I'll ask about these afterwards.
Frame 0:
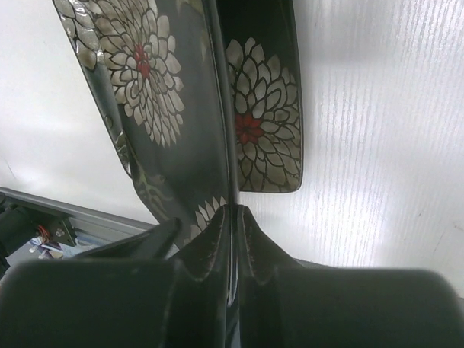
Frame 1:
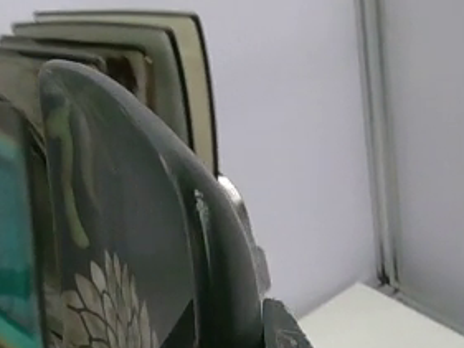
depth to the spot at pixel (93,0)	28 inches
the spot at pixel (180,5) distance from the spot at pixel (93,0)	4 inches
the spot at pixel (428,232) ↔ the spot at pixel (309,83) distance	12 inches
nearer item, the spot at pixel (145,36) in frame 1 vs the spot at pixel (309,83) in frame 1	the spot at pixel (145,36) in frame 1
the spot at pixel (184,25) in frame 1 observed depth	17 inches
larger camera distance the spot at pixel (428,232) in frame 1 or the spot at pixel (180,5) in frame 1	the spot at pixel (428,232) in frame 1
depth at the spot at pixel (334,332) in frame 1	37 inches
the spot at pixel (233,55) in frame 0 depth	9 inches
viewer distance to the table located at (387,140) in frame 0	9 inches
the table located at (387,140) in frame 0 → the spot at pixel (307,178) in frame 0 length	3 inches
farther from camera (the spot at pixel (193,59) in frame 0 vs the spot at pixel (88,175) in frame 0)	the spot at pixel (88,175) in frame 0
